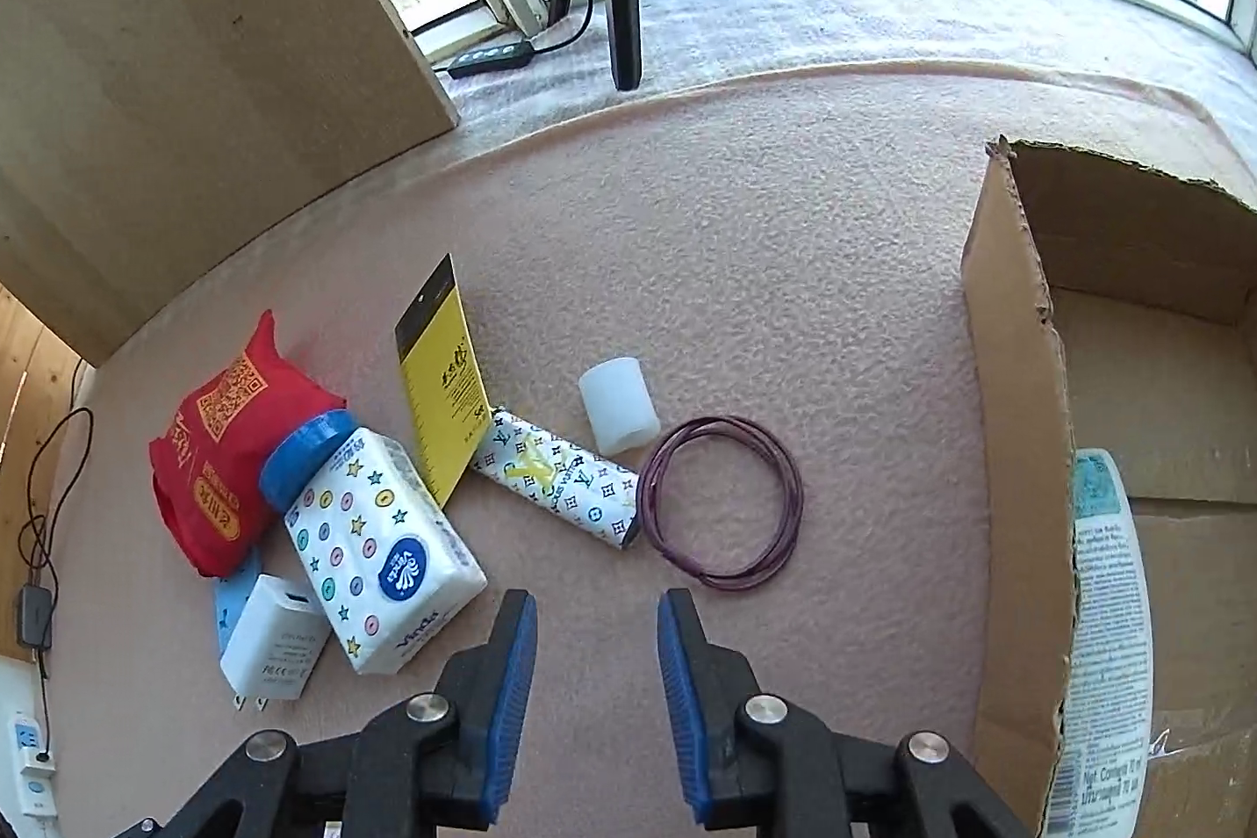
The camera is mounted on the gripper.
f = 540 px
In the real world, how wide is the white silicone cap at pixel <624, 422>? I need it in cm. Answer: 2.1cm
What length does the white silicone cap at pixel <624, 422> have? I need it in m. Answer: 0.030m
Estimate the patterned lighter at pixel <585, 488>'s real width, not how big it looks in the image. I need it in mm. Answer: 22mm
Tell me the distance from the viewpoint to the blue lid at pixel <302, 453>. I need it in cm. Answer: 18.1cm
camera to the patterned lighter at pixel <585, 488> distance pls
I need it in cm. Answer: 16.9cm
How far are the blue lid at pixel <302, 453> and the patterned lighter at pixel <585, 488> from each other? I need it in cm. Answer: 10.7cm
